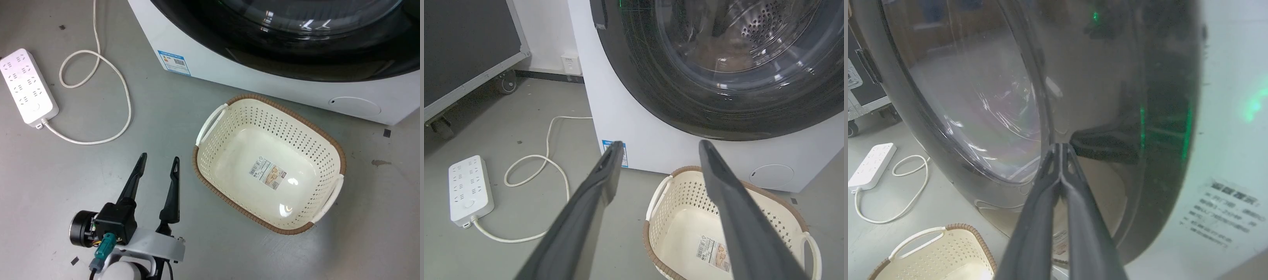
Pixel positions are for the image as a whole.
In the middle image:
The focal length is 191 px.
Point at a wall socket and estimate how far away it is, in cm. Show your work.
Pixel: (571, 64)
Edges: (568, 52), (573, 75)
Size in pixels = √((573 − 568)² + (75 − 52)²) = 24 px
Actual size ≈ 11.8 cm
Depth = focal length × actual size ÷ size in pixels = 191 × 11.8 ÷ 24 = 93.9 cm
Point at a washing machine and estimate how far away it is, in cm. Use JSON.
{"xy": [649, 127], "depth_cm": 48.7}
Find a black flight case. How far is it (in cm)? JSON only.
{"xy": [458, 49], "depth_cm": 66.5}
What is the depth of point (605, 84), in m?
0.42
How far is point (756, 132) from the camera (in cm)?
39.3
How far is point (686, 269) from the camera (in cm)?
43.7
